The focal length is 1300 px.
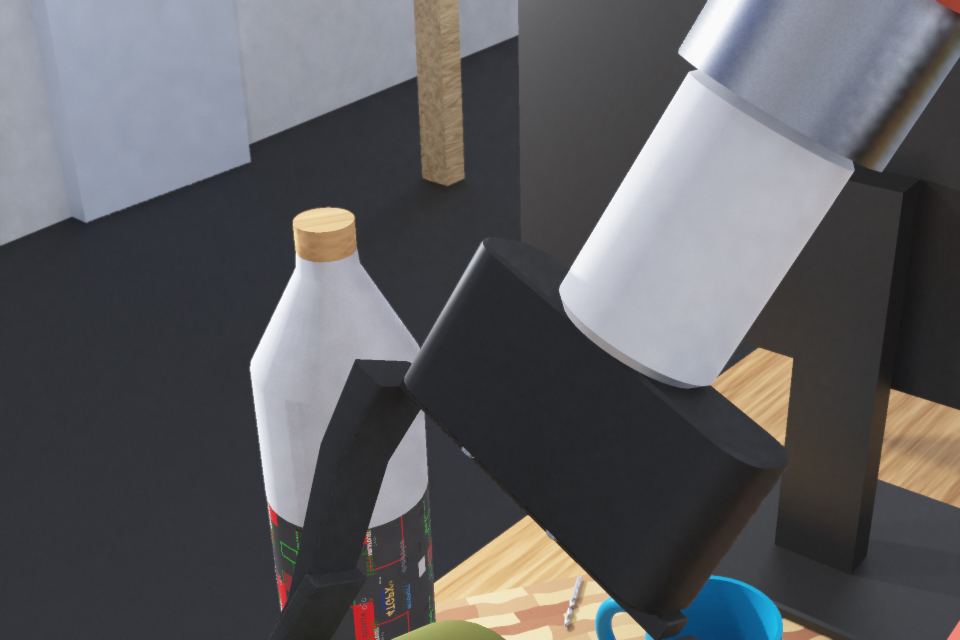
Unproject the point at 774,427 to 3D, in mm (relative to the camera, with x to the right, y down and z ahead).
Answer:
(233, 85, 1029)

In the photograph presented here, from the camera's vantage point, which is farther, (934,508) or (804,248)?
(934,508)

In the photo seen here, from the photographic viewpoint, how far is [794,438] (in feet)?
2.746

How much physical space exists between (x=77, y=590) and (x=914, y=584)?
5.664 feet

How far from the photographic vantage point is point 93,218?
3.657 metres

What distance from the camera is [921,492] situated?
947 mm

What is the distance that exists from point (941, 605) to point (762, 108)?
0.627 meters

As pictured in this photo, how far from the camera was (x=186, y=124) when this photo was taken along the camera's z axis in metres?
3.803

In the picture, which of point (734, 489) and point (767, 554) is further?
point (767, 554)

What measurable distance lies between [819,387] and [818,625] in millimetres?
149

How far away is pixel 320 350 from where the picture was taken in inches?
24.91

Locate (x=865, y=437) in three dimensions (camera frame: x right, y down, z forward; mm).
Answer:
(238, 73, 803)

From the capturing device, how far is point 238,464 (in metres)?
2.563

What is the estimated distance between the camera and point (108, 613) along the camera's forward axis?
2181mm

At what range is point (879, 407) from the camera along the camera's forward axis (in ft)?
2.623

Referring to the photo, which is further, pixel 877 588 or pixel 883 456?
pixel 883 456

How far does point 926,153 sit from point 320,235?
0.352 metres

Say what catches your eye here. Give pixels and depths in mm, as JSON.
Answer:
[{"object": "bottle", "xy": [301, 408], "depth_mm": 636}]
